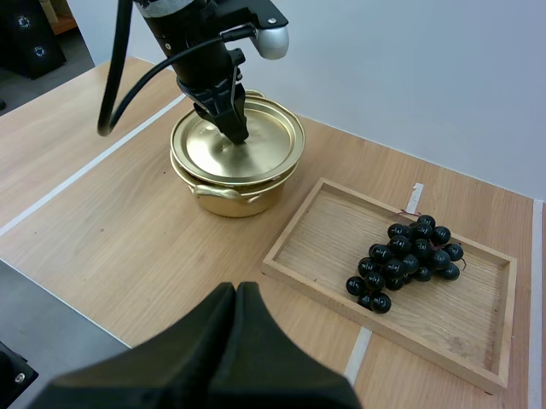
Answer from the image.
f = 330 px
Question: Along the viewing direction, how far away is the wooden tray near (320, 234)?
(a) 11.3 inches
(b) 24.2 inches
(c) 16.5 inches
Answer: c

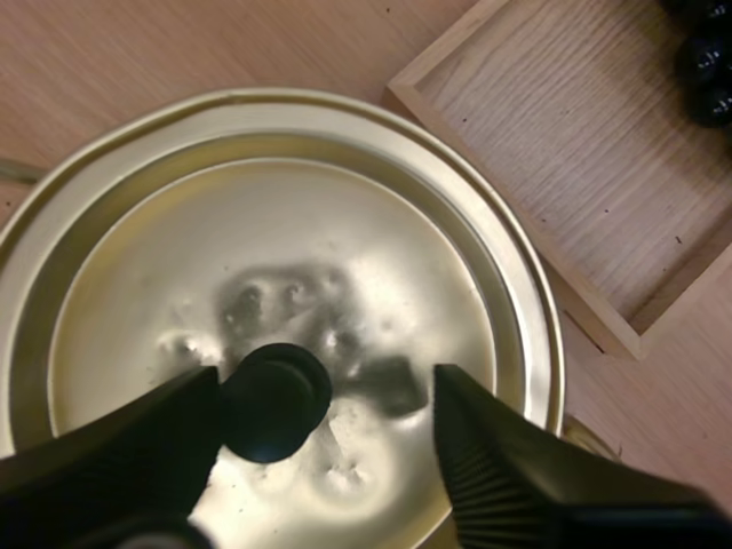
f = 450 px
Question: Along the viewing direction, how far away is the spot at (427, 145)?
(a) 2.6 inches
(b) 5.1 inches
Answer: b

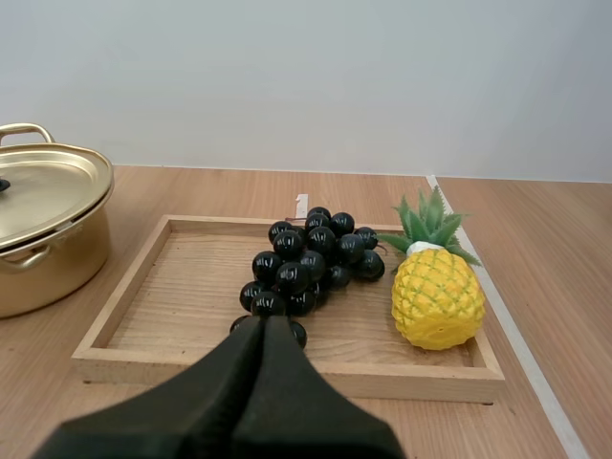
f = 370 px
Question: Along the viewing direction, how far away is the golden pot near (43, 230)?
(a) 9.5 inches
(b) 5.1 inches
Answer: a

